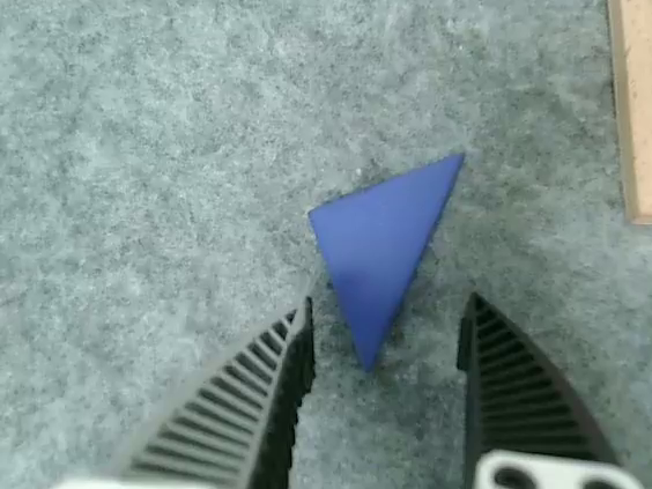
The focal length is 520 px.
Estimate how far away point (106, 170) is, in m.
0.137
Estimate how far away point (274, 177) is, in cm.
13.6
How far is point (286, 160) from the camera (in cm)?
13.6
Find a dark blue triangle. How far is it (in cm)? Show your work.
Position in the image: (382, 250)
Edges: (309, 215), (419, 264)
Apparent size = sqrt((419 - 309)**2 + (264 - 215)**2) = 120 px
Physical size ~ 2.9 cm
Distance from the camera = focal length * physical size / apparent size = 520 * 2.9 / 120 = 12.6 cm
